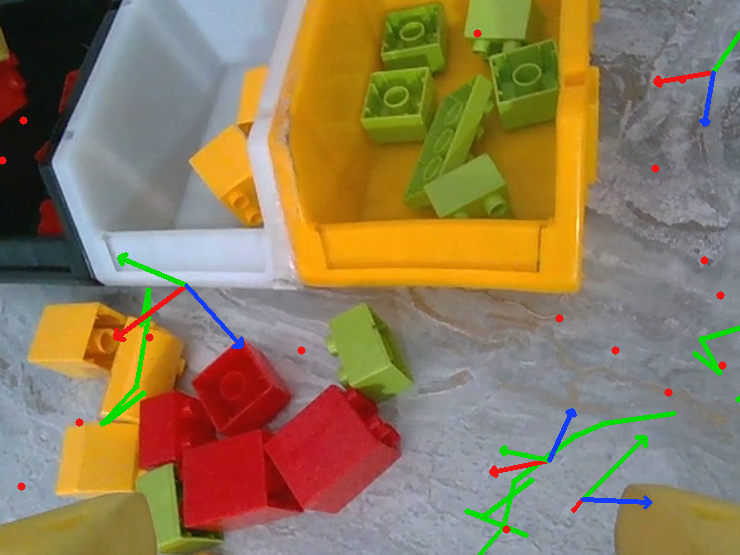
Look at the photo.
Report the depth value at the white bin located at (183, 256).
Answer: 28.2 centimeters
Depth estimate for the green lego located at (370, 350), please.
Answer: 23.4 centimeters
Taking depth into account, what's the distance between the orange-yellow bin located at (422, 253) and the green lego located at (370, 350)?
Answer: 4.5 centimeters
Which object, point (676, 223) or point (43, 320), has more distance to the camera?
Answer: point (43, 320)
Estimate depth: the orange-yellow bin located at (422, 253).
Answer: 23.7 centimeters
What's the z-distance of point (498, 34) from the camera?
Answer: 28.2 centimeters
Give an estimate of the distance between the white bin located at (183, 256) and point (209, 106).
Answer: 13.8 centimeters
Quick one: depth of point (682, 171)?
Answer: 25.3 centimeters
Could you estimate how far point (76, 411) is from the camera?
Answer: 31.5 centimeters
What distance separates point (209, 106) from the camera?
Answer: 37.6 centimeters
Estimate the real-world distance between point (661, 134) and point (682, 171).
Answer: 2.2 centimeters
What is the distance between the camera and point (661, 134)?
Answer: 26.4 centimeters
